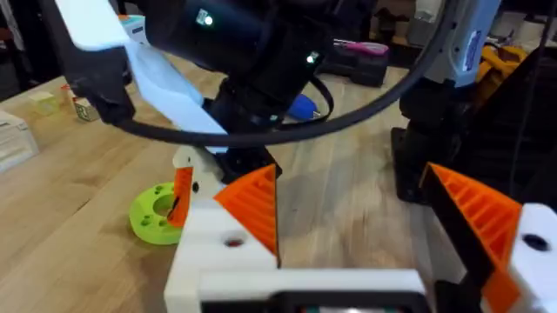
[request] Is the point at (x=161, y=48) more than 10 centimetres from where the picture was taken?
1) Yes 2) No
[reply] 1
[request] Estimate depth: the point at (x=78, y=179).
1) 202.3 centimetres 2) 443.1 centimetres 3) 42.2 centimetres 4) 92.4 centimetres
[reply] 3
[request] How far from the camera would you say the point at (x=177, y=188) is?
1) 32.7 centimetres 2) 7.4 centimetres 3) 15.5 centimetres
[reply] 1
[request] Is the point at (x=99, y=244) less than 70 centimetres from the camera?
1) Yes 2) No
[reply] 1
